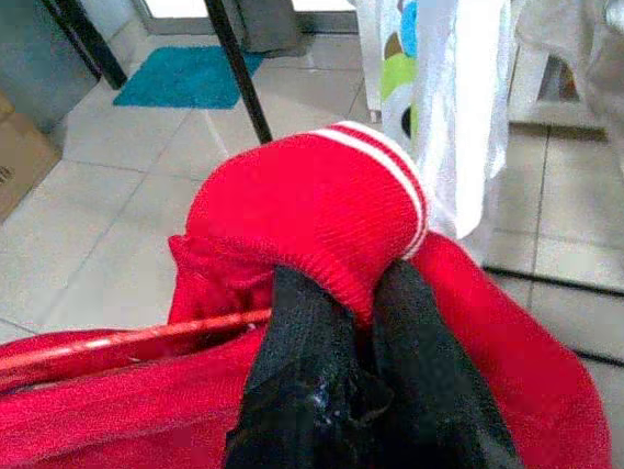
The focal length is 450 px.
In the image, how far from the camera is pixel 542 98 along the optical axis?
106.9 cm

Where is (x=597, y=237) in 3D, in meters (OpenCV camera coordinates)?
(0.613, 0.007, 0.948)

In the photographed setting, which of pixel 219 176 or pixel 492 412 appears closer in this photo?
pixel 492 412

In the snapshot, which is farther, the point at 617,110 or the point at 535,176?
the point at 535,176

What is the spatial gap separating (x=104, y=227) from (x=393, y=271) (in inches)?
51.14

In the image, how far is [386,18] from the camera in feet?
1.875

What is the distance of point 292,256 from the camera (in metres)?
0.069

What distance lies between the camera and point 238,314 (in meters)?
0.113

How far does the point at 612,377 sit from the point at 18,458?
3.155ft

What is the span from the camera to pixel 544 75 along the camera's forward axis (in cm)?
102.1

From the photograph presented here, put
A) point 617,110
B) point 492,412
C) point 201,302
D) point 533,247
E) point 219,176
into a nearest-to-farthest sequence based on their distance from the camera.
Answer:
point 492,412
point 219,176
point 201,302
point 617,110
point 533,247

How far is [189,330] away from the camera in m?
0.106

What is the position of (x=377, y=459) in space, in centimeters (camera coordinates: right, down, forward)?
(0.9, 3.0, 5.9)

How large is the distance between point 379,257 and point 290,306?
0.71 inches

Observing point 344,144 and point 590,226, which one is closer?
point 344,144

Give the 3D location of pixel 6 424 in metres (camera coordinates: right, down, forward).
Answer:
(-0.071, 0.044, 0.103)

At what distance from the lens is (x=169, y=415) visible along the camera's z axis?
9.3cm

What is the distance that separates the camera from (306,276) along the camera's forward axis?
2.73 inches

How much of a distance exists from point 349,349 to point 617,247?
1074 mm

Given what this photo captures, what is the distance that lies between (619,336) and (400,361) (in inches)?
38.48

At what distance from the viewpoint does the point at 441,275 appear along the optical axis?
4.39 inches

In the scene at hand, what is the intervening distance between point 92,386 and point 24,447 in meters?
0.019

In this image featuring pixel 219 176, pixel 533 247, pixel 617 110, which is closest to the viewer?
pixel 219 176
